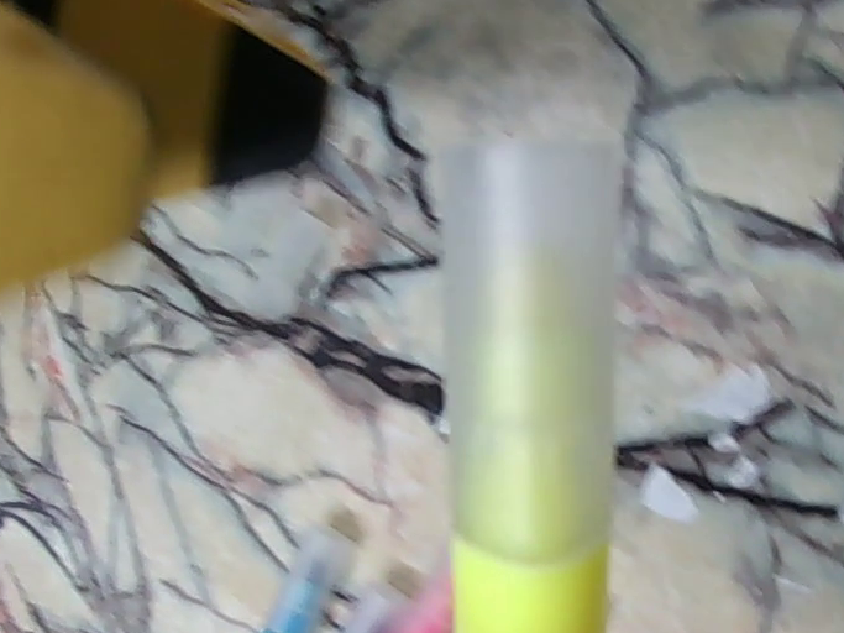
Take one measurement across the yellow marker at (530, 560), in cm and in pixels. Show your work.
Actual size ≈ 1.4 cm
Edges: (452, 560), (606, 560)
Apparent size = 606 - 452 = 154 px
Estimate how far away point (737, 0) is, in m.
0.234
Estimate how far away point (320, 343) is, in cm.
26.1
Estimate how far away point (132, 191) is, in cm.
6.5
